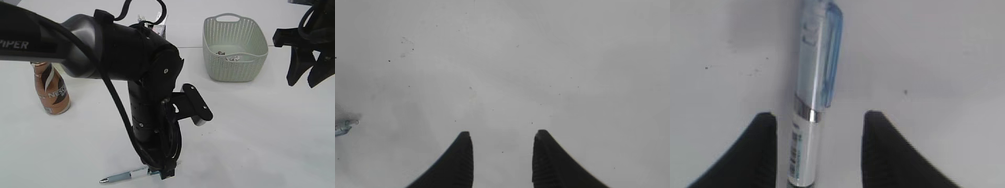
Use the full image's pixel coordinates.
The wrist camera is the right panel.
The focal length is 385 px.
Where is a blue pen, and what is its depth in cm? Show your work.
Position in the image: (813, 91)
Edges: (794, 98), (831, 102)
Size in pixels = sqrt((831 - 794)^2 + (102 - 98)^2) = 37 px
Actual size: about 1.5 cm
Distance = focal length * actual size / size in pixels = 385 * 1.5 / 37 = 15.6 cm
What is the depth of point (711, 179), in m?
0.081
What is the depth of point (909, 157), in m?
0.090
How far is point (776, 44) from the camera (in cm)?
15.0
